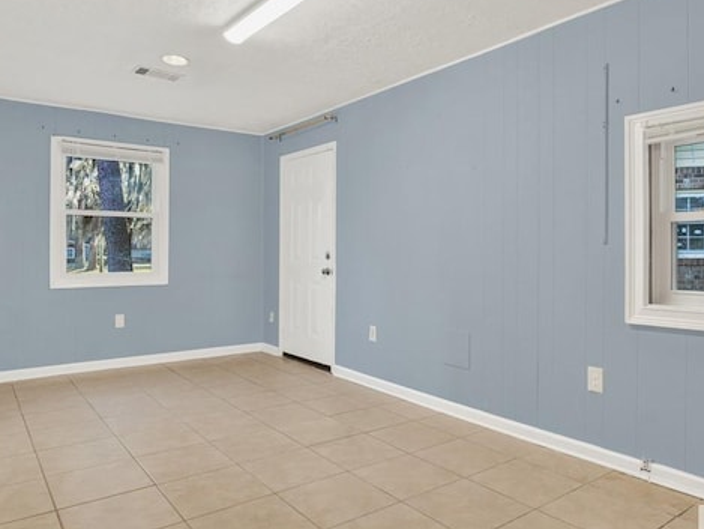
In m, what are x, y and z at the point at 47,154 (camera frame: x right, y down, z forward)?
(-2.62, -0.96, 4.82)

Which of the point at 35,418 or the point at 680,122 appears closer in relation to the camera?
the point at 680,122

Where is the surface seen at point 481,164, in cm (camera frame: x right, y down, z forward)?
(82, -64, 345)

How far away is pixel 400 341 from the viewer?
13.6 ft

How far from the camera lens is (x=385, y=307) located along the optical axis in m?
4.30

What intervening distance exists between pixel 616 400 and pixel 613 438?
196 millimetres

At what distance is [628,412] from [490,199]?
1.43 meters

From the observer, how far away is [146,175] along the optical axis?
542 centimetres

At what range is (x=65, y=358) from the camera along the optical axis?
495 cm

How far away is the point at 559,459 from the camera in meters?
2.90

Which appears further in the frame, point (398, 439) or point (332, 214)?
point (332, 214)

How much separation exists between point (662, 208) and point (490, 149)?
43.0 inches

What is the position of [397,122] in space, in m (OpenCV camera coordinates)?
(0.35, -1.09, 4.16)

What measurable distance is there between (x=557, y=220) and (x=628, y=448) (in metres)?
1.22

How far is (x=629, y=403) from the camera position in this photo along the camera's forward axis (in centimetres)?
269

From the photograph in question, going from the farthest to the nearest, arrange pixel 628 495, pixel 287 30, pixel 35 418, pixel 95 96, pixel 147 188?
pixel 147 188
pixel 95 96
pixel 35 418
pixel 287 30
pixel 628 495

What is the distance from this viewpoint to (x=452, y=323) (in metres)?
3.67

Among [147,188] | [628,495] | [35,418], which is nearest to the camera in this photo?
[628,495]

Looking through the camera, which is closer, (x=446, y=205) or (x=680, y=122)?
(x=680, y=122)

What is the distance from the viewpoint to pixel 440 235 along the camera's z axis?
3.77m

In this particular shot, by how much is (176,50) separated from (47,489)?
2561mm

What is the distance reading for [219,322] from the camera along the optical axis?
579 cm

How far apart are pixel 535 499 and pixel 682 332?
3.34ft
